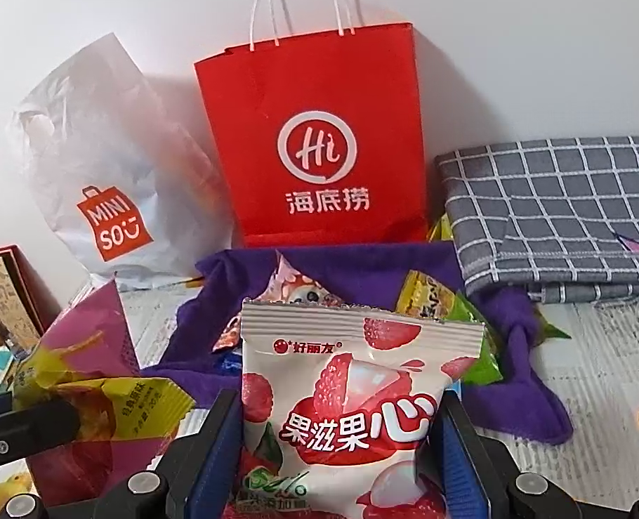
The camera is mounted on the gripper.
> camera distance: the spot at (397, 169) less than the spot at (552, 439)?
No.
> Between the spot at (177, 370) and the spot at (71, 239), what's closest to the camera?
The spot at (177, 370).
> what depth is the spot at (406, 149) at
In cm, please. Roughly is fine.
44 cm.
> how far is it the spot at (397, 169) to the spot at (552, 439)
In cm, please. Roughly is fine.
31 cm.
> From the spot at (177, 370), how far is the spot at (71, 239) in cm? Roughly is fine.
30 cm.
